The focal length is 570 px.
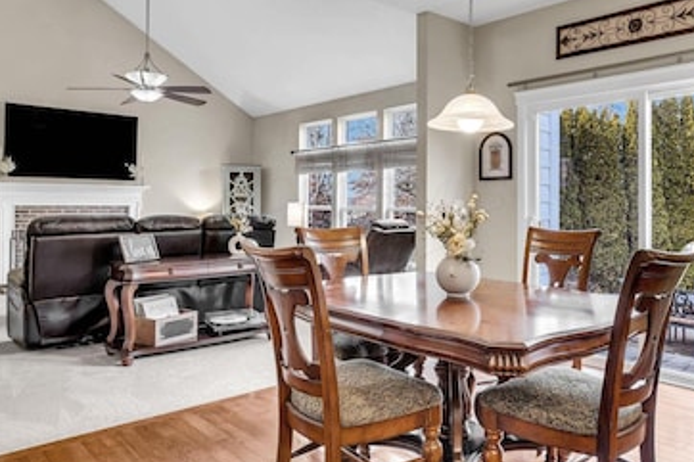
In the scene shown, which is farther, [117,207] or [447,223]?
[117,207]

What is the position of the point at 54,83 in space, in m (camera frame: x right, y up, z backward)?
(-3.98, 2.05, -7.98)

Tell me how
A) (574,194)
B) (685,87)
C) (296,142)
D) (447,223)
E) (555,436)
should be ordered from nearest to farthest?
(555,436) < (447,223) < (685,87) < (574,194) < (296,142)

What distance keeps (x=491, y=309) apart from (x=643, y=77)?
2390 millimetres

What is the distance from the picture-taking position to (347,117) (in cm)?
832

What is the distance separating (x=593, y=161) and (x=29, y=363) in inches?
168

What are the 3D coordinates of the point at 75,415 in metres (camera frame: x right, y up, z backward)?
(-1.46, -0.99, -3.28)

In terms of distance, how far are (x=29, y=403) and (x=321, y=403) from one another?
2256mm

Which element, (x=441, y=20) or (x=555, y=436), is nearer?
(x=555, y=436)

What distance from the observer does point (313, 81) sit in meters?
8.18

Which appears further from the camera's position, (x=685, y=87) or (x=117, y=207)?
(x=117, y=207)

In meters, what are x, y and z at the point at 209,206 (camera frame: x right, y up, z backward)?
(-2.26, 0.45, -9.67)

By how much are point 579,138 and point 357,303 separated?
2681 mm

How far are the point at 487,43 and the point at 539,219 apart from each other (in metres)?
1.53

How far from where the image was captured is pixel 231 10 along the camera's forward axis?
7.28 m

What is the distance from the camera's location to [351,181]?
27.7 ft

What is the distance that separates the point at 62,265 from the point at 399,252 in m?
2.63

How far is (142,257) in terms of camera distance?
450 centimetres

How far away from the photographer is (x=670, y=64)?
11.4 feet

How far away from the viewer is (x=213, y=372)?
4019 millimetres

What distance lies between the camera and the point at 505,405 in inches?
80.0

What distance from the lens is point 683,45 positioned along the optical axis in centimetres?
341

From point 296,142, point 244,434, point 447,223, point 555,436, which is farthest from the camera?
point 296,142
